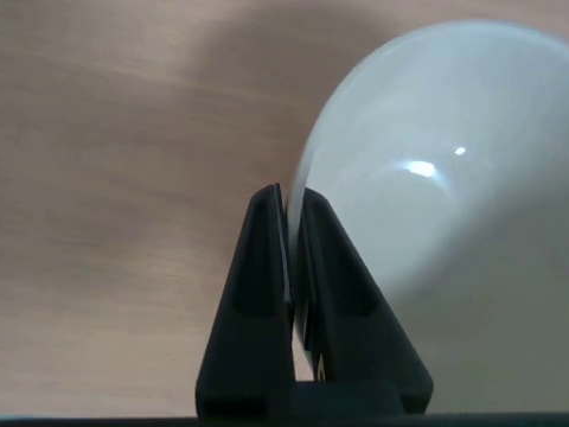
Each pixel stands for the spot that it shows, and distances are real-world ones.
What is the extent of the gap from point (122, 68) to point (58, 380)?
0.477 ft

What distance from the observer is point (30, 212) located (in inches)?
6.57

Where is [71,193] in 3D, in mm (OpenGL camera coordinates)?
(-98, 9, -171)

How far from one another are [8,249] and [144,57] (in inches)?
4.24

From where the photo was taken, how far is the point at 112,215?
17.4 centimetres

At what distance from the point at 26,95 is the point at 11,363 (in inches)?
4.74

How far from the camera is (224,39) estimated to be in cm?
18.9

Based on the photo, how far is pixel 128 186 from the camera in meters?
0.176

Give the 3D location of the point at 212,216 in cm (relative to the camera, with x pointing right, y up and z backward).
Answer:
(-3.5, -0.1, -18.3)

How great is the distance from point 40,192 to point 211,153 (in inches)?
3.13

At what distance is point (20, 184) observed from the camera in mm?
167

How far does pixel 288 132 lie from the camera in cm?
19.2

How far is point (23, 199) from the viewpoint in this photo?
16.7 centimetres

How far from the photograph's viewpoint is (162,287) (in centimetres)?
17.6

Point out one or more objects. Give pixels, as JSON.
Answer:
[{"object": "deep bowl", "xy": [475, 214]}]
